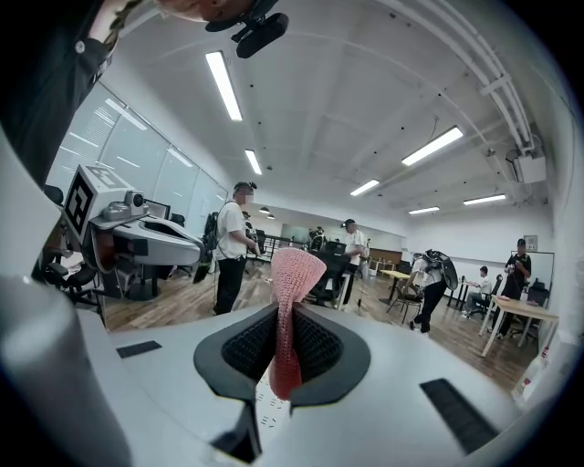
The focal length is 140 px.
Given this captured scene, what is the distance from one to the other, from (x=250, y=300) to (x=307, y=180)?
14.491ft

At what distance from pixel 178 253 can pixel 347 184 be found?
17.942 ft

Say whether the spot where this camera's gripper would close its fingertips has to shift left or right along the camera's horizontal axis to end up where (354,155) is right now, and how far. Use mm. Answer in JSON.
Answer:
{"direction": "right", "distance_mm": 1730}

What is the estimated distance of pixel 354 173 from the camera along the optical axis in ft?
13.096

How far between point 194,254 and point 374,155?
4.178m

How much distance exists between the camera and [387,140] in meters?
2.336

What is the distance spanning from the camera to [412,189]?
3.436 m

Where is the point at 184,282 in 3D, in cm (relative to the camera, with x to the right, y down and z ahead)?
(-183.1, 82.7, 199.1)

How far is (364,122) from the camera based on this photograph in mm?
2153

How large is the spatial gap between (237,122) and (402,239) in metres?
7.365

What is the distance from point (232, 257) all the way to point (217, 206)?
3606 millimetres

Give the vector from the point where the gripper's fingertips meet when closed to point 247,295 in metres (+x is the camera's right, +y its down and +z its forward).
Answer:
(-0.714, 0.988, 2.076)

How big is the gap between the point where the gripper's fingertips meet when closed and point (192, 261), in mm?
116

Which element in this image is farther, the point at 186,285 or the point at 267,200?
the point at 267,200

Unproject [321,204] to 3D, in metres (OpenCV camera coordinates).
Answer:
(1.174, -1.125, 5.042)

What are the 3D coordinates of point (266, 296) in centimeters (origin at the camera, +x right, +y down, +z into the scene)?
(-41.5, 110.7, 232.1)

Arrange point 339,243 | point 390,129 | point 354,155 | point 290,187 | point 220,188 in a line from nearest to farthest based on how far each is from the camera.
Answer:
point 339,243
point 390,129
point 354,155
point 220,188
point 290,187

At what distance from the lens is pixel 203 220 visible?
352.6cm

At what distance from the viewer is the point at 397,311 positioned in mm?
2225

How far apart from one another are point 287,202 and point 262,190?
1.048 metres

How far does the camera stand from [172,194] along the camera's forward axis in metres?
2.216

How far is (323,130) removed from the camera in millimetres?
2720

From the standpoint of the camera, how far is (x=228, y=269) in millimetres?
1286

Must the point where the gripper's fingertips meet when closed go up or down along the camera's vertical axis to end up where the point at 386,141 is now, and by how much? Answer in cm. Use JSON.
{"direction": "up", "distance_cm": 215.1}

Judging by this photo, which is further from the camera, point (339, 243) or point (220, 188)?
point (220, 188)

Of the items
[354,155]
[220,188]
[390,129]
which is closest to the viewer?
[390,129]

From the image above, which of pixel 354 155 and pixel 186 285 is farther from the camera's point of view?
pixel 354 155
